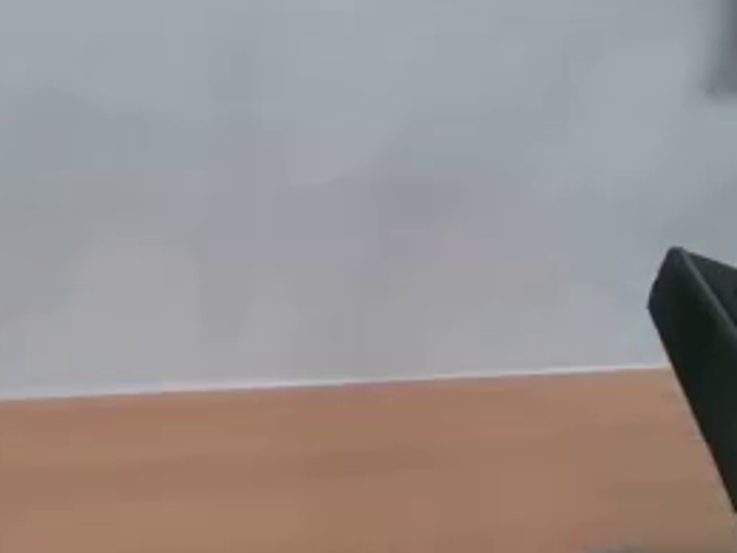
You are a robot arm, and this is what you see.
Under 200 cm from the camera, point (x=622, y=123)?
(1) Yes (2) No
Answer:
1
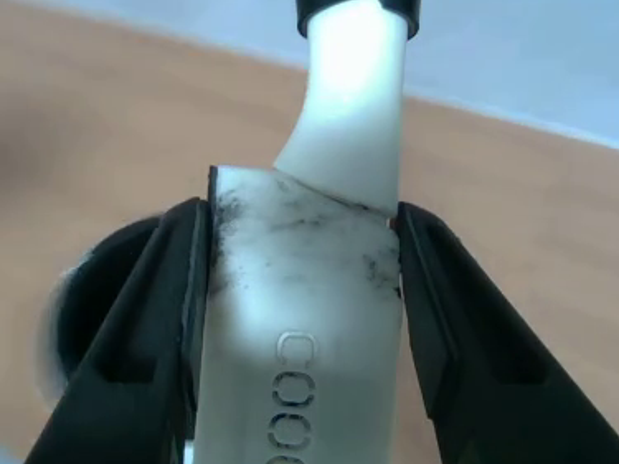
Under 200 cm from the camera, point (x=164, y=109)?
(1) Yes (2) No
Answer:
1
